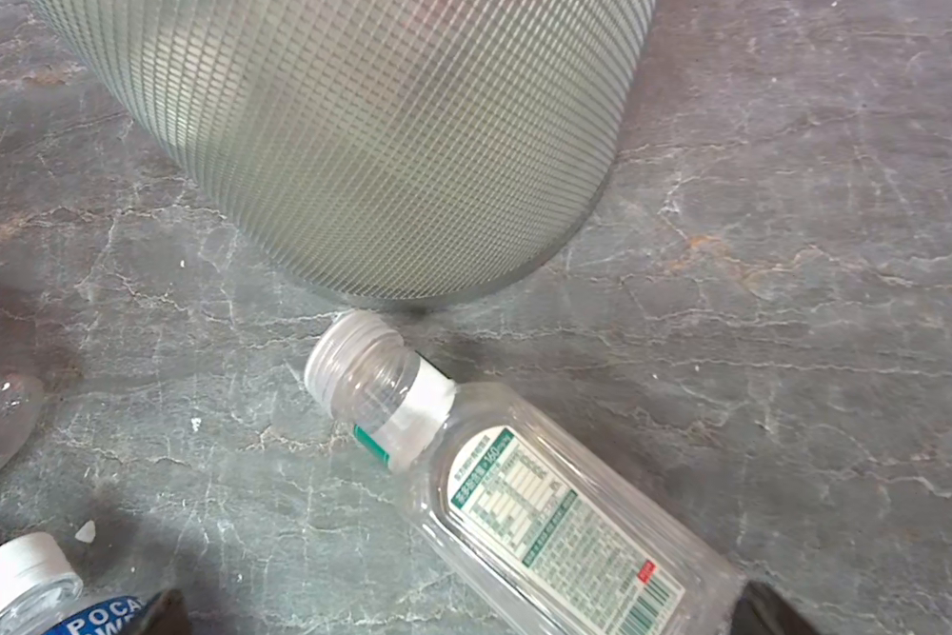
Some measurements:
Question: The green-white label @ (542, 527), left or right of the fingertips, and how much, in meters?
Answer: right by 0.03

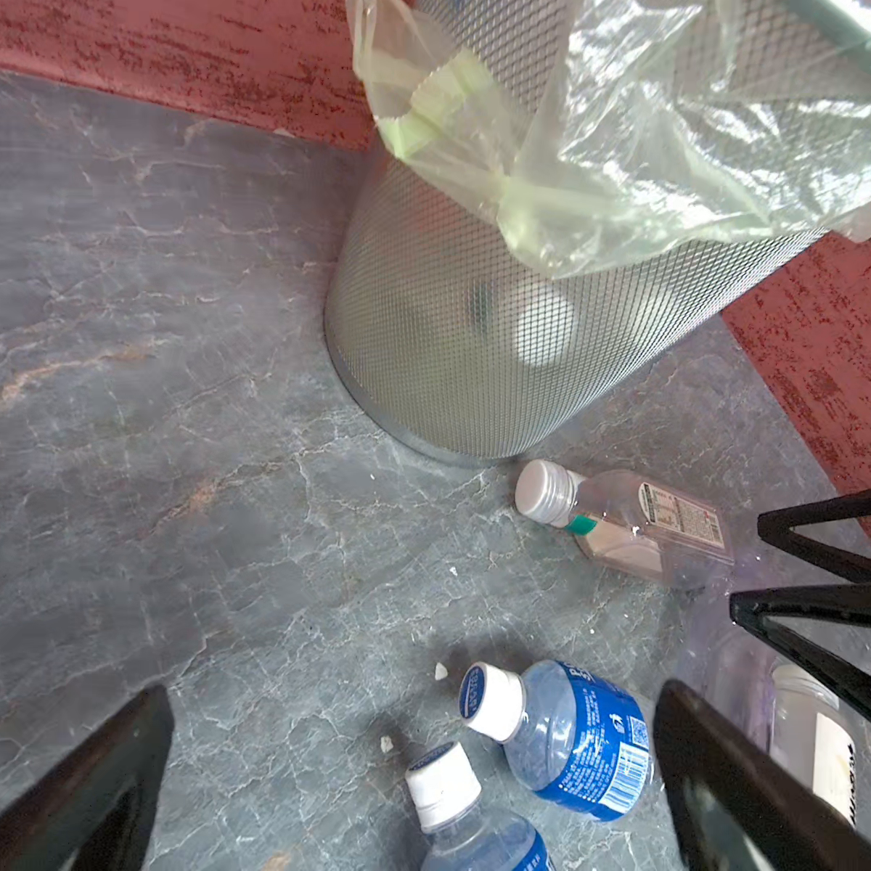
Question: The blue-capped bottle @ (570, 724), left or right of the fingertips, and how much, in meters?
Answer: right by 0.08

